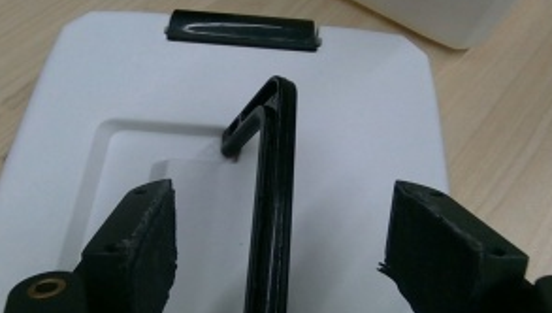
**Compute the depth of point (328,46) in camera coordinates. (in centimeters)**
19.3

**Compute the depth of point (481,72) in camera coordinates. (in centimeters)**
22.8

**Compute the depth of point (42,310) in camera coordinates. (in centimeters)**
5.8

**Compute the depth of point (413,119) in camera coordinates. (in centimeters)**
17.9

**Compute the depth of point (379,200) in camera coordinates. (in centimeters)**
16.1

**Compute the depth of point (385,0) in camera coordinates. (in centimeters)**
22.7

